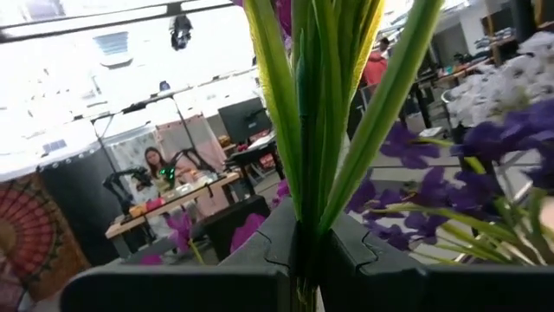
Prompt: between pixel <478, 298> and pixel <151, 193> which is further from camera
Response: Out of pixel <478, 298> and pixel <151, 193>, the one further from the camera is pixel <151, 193>.

Prompt: Camera-to-pixel <75, 242> range?
Response: The distance between the lens and pixel <75, 242> is 13.5 ft.

Prompt: Which is nearer in depth, pixel <127, 260> or pixel <144, 159>?
Response: In the depth comparison of pixel <127, 260> and pixel <144, 159>, the closer one is pixel <127, 260>.

Prompt: What is the distance between the camera and pixel <164, 69>?
Response: By my estimate, pixel <164, 69> is 12.7 ft from the camera.

